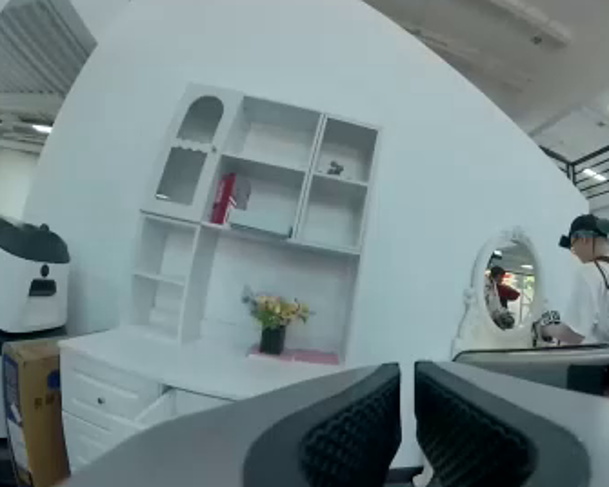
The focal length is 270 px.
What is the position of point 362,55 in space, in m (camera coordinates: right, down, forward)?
(0.313, -1.262, 1.595)

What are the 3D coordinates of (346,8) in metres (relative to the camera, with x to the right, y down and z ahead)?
(0.182, -1.741, 1.660)

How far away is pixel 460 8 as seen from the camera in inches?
129.23

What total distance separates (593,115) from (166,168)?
7146 mm

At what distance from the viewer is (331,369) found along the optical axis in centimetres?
111.8

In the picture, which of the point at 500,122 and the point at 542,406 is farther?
the point at 500,122

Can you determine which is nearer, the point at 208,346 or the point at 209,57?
the point at 208,346

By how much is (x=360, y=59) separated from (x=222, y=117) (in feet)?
3.297

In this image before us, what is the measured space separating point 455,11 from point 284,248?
5206 millimetres

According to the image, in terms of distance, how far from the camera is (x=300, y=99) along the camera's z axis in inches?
60.73

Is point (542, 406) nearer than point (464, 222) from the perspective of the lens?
Yes

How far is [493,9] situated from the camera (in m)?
3.001

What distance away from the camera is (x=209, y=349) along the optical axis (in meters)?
1.182

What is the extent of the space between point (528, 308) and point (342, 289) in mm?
1240

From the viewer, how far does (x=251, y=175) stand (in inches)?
56.45

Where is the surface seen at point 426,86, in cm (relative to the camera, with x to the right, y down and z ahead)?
(76.6, -109.2, 157.5)

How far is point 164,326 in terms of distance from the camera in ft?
4.529

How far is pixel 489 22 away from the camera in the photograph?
3252mm

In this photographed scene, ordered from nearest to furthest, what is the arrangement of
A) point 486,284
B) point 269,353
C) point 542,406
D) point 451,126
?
point 542,406, point 269,353, point 486,284, point 451,126

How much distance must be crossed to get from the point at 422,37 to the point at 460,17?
2.655 feet

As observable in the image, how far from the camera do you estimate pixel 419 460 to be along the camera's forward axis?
1.202 meters

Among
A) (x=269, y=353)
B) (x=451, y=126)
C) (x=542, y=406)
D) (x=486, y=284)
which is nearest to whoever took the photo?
(x=542, y=406)

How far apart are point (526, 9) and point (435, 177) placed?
4660 mm
